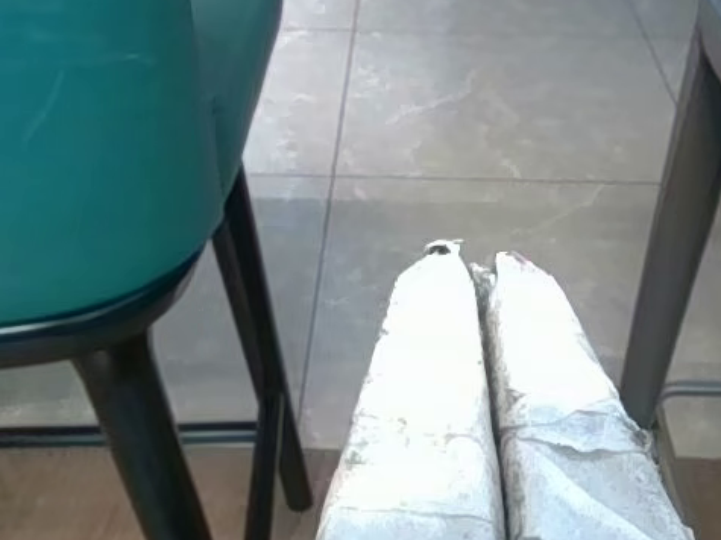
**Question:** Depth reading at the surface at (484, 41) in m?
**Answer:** 2.01

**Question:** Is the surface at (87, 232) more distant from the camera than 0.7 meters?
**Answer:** no

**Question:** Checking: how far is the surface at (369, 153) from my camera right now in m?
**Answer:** 1.64

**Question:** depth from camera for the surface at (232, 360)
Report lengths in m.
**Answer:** 1.23

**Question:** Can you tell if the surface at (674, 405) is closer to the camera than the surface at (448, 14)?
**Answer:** yes

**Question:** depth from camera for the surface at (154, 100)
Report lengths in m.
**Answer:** 0.38

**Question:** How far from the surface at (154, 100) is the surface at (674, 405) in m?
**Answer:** 0.92

